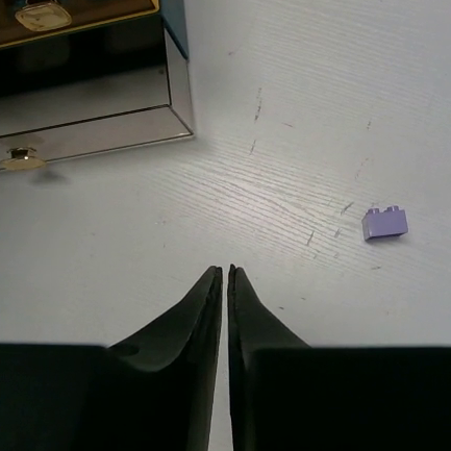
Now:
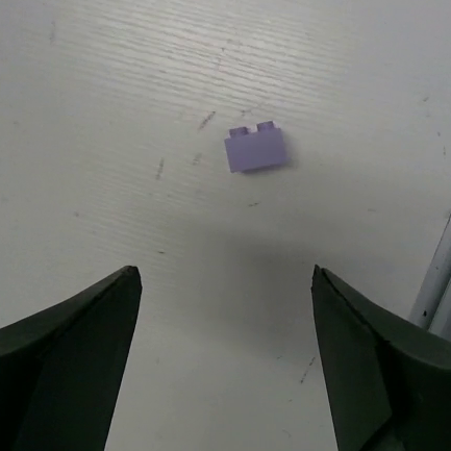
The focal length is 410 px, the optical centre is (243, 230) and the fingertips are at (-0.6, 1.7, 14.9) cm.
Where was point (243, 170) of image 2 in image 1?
[374, 240]
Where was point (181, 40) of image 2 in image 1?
[335, 156]
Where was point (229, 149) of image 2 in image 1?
[369, 221]
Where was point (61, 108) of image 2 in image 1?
[249, 193]
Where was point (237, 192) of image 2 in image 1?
[365, 258]
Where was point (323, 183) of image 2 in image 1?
[429, 256]
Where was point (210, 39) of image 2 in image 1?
[354, 157]
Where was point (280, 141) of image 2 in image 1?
[404, 218]
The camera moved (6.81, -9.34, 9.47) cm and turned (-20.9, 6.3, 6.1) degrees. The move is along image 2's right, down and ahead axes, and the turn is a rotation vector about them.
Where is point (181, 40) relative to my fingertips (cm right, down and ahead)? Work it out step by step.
Match in image 1: (335, 156)
Lens distortion: small
With the camera's turn undone = (335, 156) rotated by (20.9, -6.3, -6.1) degrees = (280, -23)
Shift in x = 280 - 181 = 99 px
Pixels from centre = 280 - 243 = 37 px
Depth = (focal length * move right - pixels from centre * move ahead) / shift = (410 * 6.81 - 37 * 9.47) / 99 = (2792.1 - 350.39) / 99 = 2441.71 / 99 = 24.7 cm
Right of the camera = (x - centre x) * depth / focal length = (181 - 243) * 24.7 / 410 = -3.7 cm
Down from the camera = (y - centre y) * depth / focal length = (40 - 230) * 24.7 / 410 = -11.4 cm
Offset = (right, down, depth) - fingertips = (-3.7, -11.4, 24.7) - (-0.6, 1.7, 14.9) = (-3.1, -13.1, 9.8) cm
If I closed now, would that point be between the fingertips? no
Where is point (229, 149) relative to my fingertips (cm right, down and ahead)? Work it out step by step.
Match in image 1: (369, 221)
Lens distortion: small
With the camera's turn undone = (369, 221) rotated by (20.9, -6.3, -6.1) degrees = (319, 53)
Shift in y = 53 - 149 = -96 px
Pixels from centre = 53 - 230 = -177 px
Depth = (focal length * move down - pixels from centre * move ahead) / shift = (410 * (-9.34) - (-177) * 9.47) / (-96) = (-3829.4 - (-1676.19)) / (-96) = -2153.21 / (-96) = 22.4 cm
Right of the camera = (x - centre x) * depth / focal length = (229 - 243) * 22.4 / 410 = -0.8 cm
Down from the camera = (y - centre y) * depth / focal length = (149 - 230) * 22.4 / 410 = -4.4 cm
Offset = (right, down, depth) - fingertips = (-0.8, -4.4, 22.4) - (-0.6, 1.7, 14.9) = (-0.2, -6.1, 7.5) cm
If I closed now, would that point be between the fingertips? no
